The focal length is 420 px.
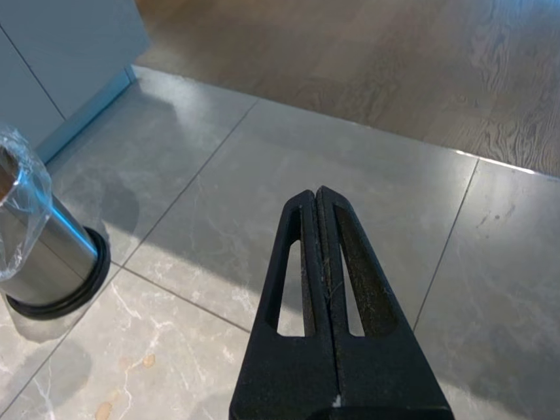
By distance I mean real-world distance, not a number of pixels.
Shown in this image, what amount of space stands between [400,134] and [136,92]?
755mm

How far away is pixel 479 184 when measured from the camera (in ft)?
2.950

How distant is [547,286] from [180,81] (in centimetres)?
104.8

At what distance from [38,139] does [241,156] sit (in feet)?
1.570

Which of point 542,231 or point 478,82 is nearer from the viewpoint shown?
point 542,231

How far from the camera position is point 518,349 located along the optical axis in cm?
69.0

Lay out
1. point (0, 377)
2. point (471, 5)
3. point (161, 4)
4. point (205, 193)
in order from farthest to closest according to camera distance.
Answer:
1. point (161, 4)
2. point (471, 5)
3. point (205, 193)
4. point (0, 377)

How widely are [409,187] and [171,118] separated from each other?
649mm

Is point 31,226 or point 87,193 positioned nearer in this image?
point 31,226

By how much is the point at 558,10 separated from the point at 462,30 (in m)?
0.301

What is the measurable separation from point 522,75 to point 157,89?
996mm

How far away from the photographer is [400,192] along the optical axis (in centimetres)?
91.3

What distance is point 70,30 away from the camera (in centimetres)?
98.1

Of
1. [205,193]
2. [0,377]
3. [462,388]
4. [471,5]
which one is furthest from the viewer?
[471,5]

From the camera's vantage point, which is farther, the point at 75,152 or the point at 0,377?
the point at 75,152

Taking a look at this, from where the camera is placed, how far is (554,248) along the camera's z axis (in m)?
0.791

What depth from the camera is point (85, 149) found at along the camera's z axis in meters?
1.108

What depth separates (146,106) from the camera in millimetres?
1182

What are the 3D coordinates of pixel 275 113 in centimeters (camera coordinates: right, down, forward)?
(-1.1, -25.2, 110.9)

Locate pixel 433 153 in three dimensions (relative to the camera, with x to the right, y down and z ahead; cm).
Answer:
(35.3, -13.0, 96.6)

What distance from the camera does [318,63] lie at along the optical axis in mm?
1214

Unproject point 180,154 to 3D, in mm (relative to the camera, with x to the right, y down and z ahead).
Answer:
(-249, -140, 1061)

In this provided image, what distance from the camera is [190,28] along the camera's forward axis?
1.410 metres
